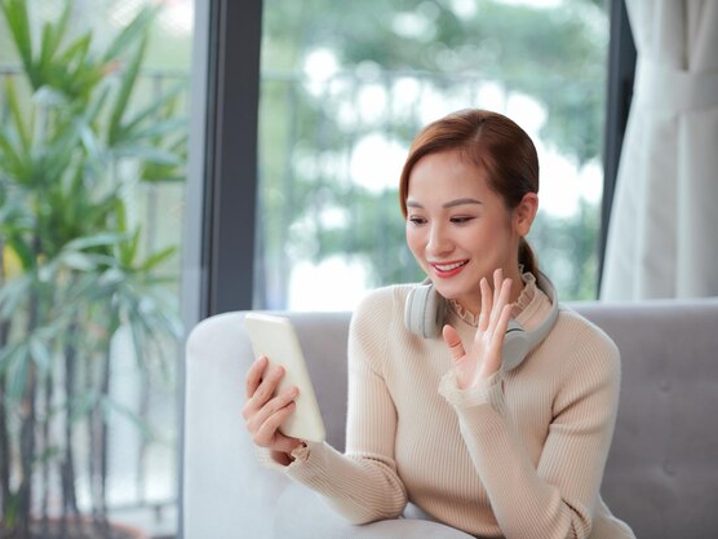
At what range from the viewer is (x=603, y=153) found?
10.6 feet

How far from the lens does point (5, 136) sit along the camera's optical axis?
2486 mm

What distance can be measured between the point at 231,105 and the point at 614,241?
3.39 ft

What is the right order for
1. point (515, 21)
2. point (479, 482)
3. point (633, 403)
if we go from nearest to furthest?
1. point (479, 482)
2. point (633, 403)
3. point (515, 21)

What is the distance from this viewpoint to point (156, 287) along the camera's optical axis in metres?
2.66

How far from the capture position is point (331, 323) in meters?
2.13

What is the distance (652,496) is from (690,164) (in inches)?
35.0

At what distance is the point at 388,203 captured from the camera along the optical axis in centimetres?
407

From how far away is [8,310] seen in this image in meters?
2.53

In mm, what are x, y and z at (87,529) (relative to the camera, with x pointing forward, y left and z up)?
(2679, 651, -622)

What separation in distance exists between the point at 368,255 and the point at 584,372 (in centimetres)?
242

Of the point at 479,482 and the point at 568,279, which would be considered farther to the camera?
the point at 568,279

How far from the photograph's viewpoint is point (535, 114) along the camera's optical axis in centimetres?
431

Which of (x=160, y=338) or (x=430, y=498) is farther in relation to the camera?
(x=160, y=338)

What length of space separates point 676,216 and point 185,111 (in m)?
1.25

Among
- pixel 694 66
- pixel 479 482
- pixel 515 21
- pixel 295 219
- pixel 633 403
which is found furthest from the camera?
pixel 515 21

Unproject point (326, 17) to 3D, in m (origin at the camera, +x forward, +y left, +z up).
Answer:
(4.69, 0.14, 1.06)

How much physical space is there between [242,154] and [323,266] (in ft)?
5.13

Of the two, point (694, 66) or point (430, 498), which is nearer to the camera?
point (430, 498)

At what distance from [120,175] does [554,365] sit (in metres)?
1.29

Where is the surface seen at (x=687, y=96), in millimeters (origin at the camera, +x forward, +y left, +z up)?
(2768, -816, 430)

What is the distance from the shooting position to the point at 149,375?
2.73 meters

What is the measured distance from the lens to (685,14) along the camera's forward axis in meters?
2.80
